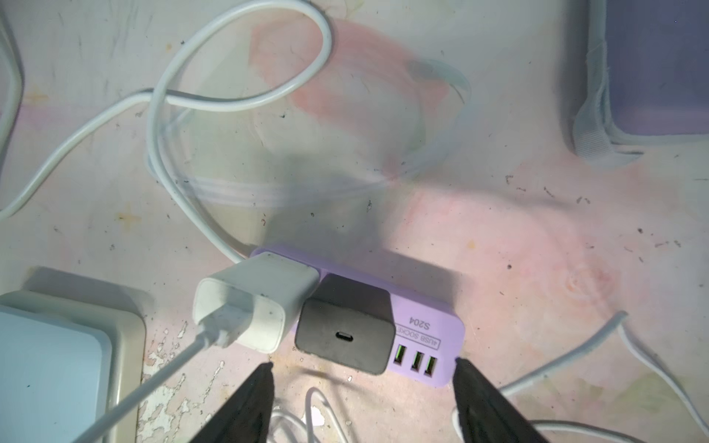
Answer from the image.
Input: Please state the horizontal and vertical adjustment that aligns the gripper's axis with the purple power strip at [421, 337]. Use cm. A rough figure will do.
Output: 4 cm right, 5 cm down
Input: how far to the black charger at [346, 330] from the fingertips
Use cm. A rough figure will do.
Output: 3 cm
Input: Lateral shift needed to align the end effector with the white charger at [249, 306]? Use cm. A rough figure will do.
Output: 5 cm left
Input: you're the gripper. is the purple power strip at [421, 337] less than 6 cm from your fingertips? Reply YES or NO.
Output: NO
